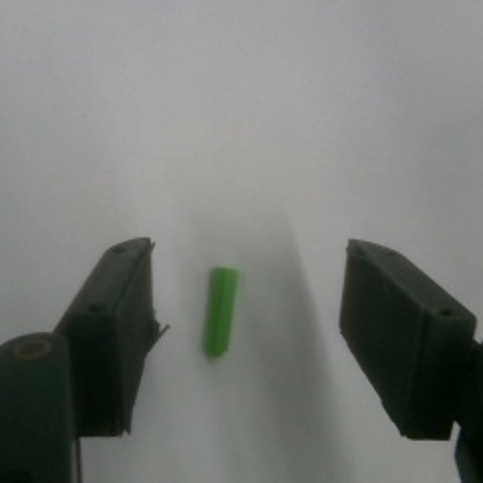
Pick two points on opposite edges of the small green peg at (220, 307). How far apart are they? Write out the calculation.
Physical size ≈ 2.6 cm
Opposite edges: (215, 358), (225, 268)
Apparent size = √((225 - 215)² + (358 - 268)²) = 91 px
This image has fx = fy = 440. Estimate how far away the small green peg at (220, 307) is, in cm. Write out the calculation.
Distance = focal length · physical size / apparent size = 440 · 2.6 / 91 = 12.6 cm
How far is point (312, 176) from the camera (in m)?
0.134
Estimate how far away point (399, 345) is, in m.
0.073
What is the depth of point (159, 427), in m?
0.128
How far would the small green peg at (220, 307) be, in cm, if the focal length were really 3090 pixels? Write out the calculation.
Distance = focal length · physical size / apparent size = 3090 · 2.6 / 91 = 88.3 cm
